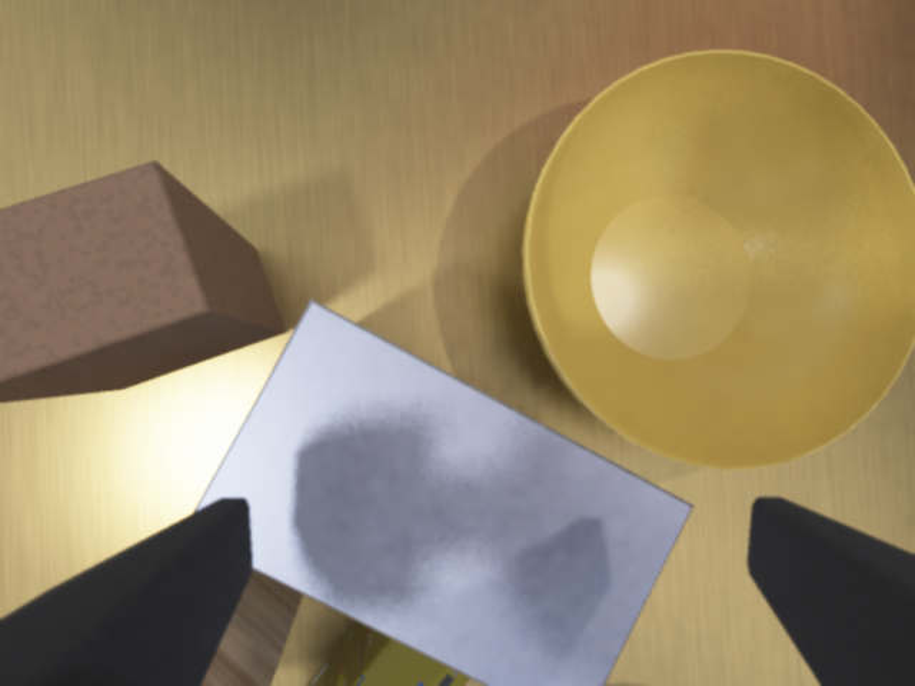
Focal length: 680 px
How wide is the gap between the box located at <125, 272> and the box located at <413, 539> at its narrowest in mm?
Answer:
23
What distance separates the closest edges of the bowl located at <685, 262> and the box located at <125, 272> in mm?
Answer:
100
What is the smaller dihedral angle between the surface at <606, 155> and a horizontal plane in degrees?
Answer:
46
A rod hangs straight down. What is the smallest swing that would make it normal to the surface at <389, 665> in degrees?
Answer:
0
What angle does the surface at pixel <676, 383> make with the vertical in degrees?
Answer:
55
